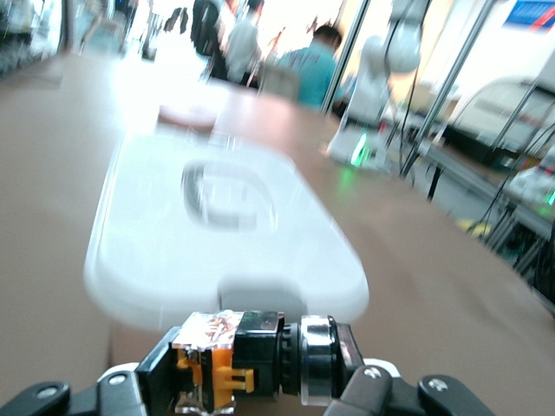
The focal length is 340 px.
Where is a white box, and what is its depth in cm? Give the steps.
Pixel: (217, 233)
Edges: (93, 223), (357, 255)
Size in pixels = √((357 − 93)² + (255 − 223)²) = 266 px
Physical size ≈ 24.1 cm
Depth = focal length × physical size / size in pixels = 340 × 24.1 / 266 = 30.8 cm
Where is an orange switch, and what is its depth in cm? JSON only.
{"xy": [231, 359], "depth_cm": 12.9}
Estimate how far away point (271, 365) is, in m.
0.128
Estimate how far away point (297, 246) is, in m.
0.321
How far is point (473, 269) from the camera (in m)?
0.730
